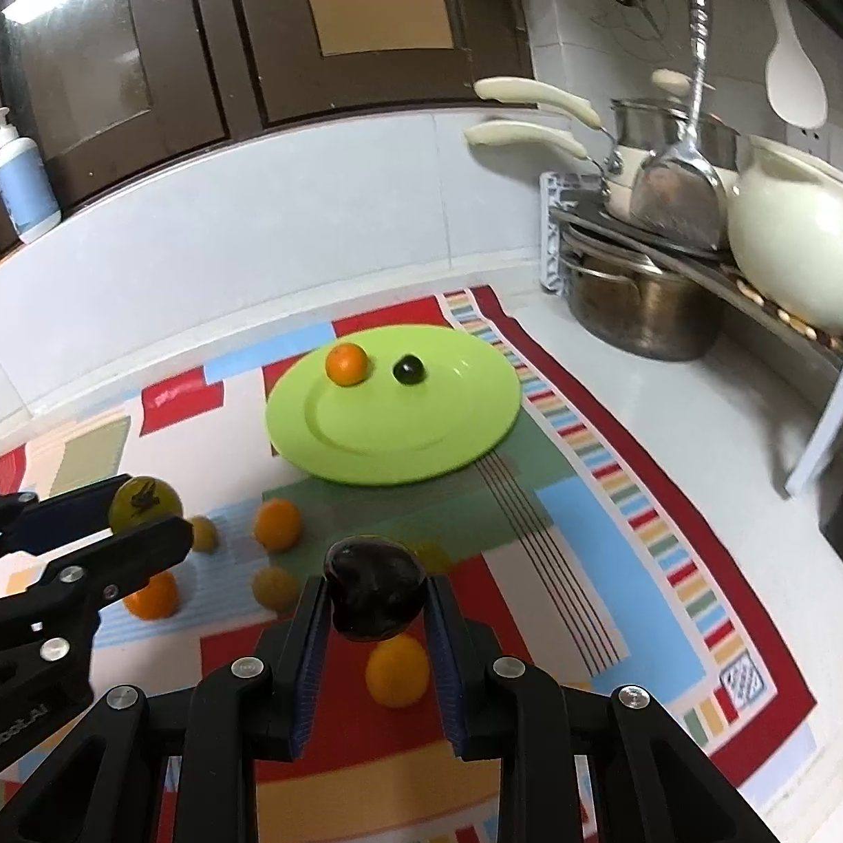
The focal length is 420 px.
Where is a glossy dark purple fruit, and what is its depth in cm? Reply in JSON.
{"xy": [374, 596], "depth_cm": 10.3}
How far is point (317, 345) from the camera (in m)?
0.454
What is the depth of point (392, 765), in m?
0.178
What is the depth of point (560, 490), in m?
0.281
